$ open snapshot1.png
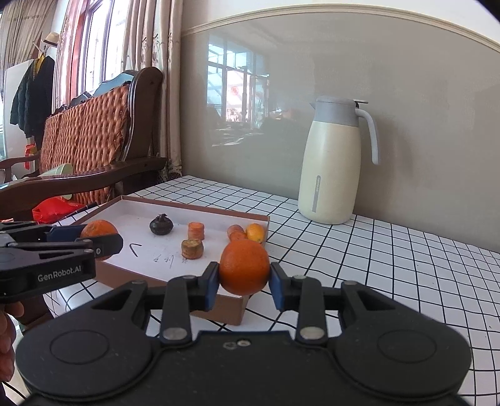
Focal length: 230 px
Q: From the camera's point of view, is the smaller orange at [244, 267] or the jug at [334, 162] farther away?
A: jug
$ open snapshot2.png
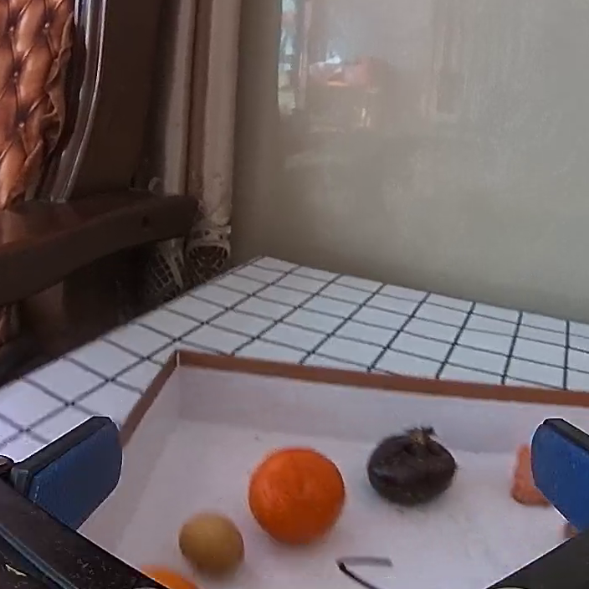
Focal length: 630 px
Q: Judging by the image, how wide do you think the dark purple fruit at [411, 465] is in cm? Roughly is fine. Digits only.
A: 4
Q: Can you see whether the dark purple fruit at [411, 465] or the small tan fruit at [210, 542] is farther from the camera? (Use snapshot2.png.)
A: dark purple fruit
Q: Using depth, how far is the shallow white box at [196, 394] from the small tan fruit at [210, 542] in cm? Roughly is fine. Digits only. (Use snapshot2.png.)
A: 12
